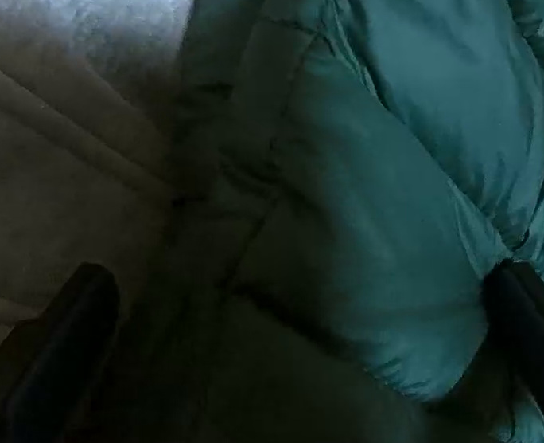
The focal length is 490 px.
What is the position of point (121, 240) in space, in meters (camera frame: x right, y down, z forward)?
(-0.036, 0.005, 0.114)

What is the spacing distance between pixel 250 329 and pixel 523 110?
0.07m

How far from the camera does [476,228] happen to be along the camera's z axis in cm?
9.6

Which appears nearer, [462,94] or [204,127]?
[462,94]

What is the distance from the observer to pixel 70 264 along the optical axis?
0.10 meters

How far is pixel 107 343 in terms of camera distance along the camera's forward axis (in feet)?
0.33

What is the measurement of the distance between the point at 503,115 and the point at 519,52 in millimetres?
15

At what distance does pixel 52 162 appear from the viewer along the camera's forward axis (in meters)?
0.10

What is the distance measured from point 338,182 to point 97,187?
0.192 ft

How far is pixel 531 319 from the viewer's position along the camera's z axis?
3.37 inches

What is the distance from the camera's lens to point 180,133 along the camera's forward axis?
0.389ft

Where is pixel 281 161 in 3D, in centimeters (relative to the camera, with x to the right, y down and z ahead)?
(0.2, -1.0, 8.4)

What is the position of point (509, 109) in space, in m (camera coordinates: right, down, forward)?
(0.049, -0.022, 0.091)

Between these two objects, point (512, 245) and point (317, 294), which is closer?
point (317, 294)

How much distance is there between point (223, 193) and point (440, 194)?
4.1 centimetres

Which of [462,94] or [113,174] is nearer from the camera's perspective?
[462,94]

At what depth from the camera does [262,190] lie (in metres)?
0.09

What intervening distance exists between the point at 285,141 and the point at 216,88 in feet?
0.11

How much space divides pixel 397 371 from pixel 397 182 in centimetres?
3.4

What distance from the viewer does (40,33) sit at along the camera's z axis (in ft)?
0.31

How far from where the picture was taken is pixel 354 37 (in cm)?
7.9
